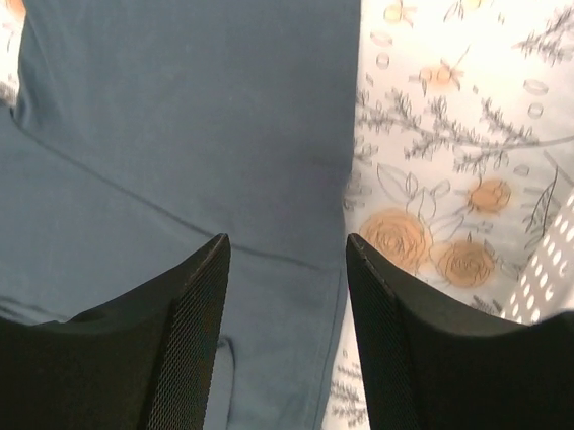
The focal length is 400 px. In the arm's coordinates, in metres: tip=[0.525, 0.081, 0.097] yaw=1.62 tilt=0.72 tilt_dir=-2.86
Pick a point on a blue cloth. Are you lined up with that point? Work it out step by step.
Blue cloth: pixel (183, 116)
Where the gripper would land if lowered straight down: (316, 200)
Gap right in the picture ~ -0.079 m
Gap up in the picture ~ 0.048 m
Picture right, in the arm's axes = (cos(yaw), sin(yaw)) = (cos(1.62), sin(1.62)) = (-0.049, 0.999)
Picture up, in the arm's axes = (-sin(yaw), cos(yaw)) = (-0.999, -0.049)
Move = gap right * picture right + gap up * picture up = -0.079 * (-0.049, 0.999) + 0.048 * (-0.999, -0.049) = (-0.044, -0.081) m
Target = tip + move = (0.525, 0.081) + (-0.044, -0.081) = (0.481, 0.000) m
Distance to move = sqrt((-0.044)**2 + (-0.081)**2) = 0.092 m
Lined up (within 0.02 m)? 0.092 >= 0.02, so no
